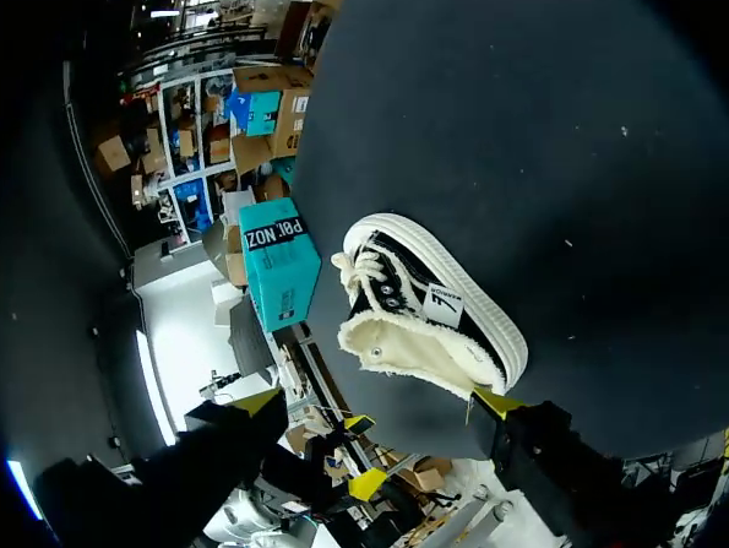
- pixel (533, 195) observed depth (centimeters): 16.0
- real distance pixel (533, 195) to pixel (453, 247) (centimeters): 10.2
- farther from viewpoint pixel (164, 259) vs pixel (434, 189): pixel (164, 259)
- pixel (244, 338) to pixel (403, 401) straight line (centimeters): 316.2
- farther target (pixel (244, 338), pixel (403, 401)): pixel (244, 338)
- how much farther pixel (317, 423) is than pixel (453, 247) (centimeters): 116.7
